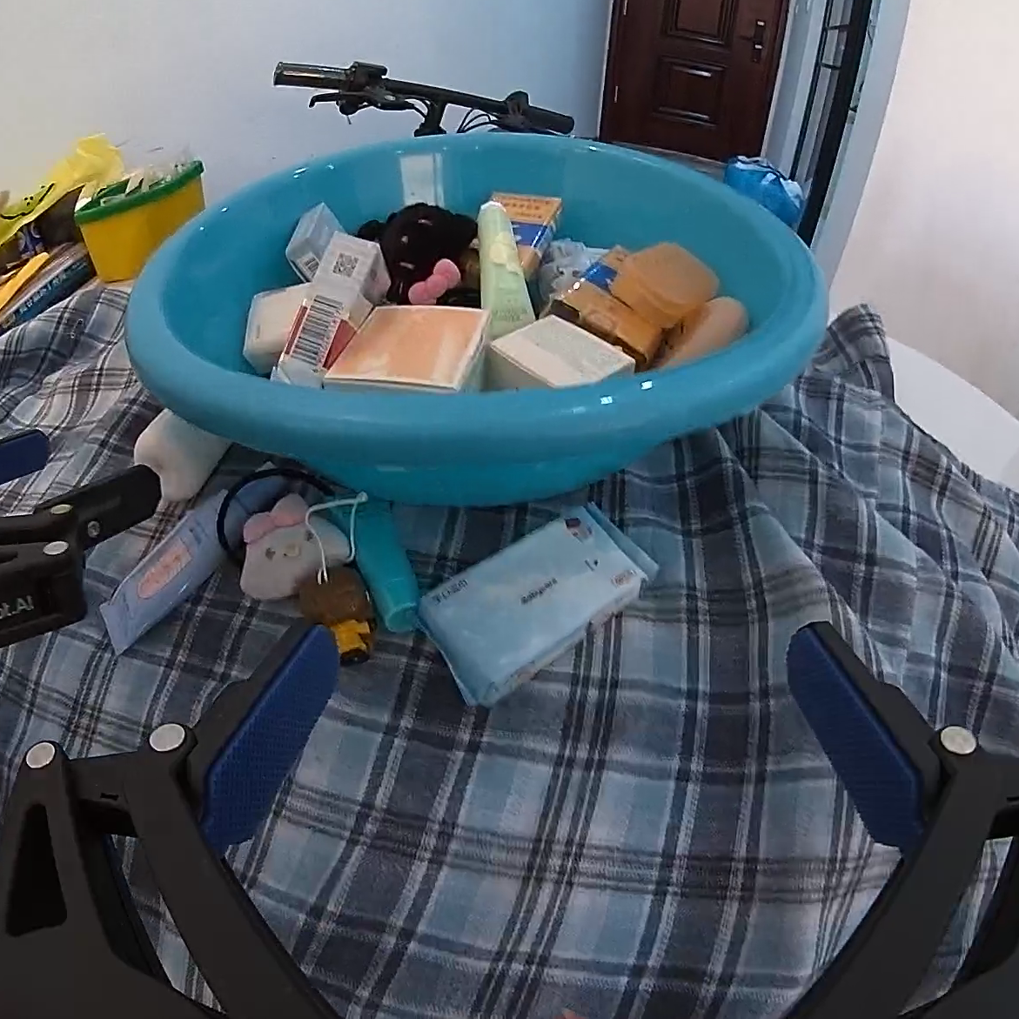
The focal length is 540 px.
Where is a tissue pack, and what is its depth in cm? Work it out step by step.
Position in the image: (519, 608)
Endpoints: (501, 550), (570, 646)
Apparent size = √((570 - 501)² + (646 - 550)²) = 118 px
Actual size ≈ 4.2 cm
Depth = focal length × actual size / apparent size = 540 × 4.2 / 118 = 19.2 cm
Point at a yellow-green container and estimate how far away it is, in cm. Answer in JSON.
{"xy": [177, 199], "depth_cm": 35.8}
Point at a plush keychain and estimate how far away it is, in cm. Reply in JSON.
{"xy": [283, 553], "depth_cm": 18.0}
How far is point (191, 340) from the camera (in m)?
0.19
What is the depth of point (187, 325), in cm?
19.7
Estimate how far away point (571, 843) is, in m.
0.14
